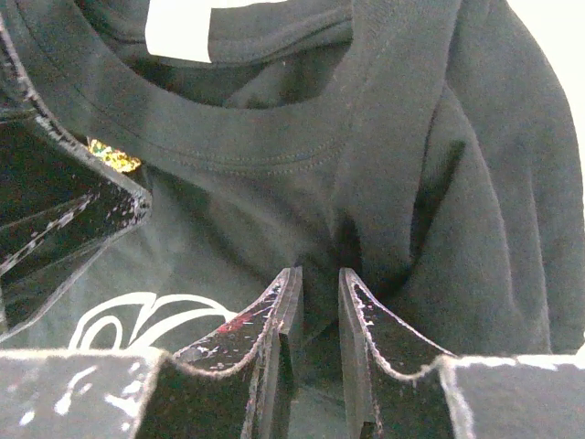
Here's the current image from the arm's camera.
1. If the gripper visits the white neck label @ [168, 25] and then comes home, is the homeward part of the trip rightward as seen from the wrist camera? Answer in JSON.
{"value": "yes"}
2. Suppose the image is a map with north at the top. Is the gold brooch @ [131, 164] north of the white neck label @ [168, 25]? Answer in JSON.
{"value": "no"}
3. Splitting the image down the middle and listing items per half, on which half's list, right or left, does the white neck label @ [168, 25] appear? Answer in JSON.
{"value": "left"}
